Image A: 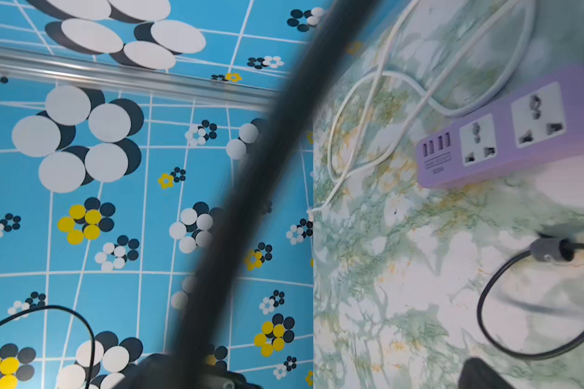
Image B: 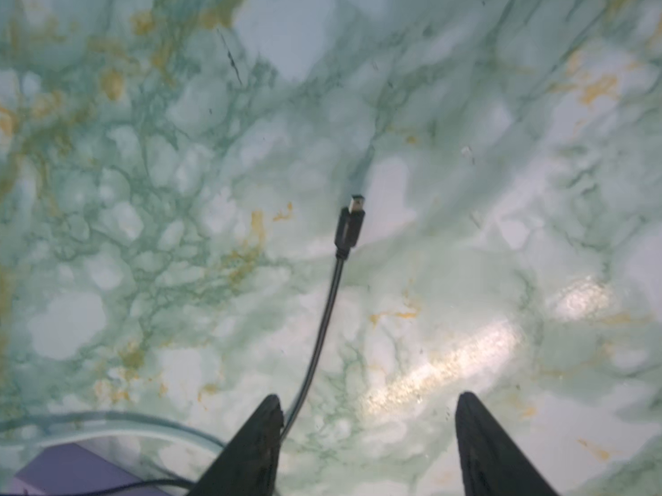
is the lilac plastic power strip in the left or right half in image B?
left
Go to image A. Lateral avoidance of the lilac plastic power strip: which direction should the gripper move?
left
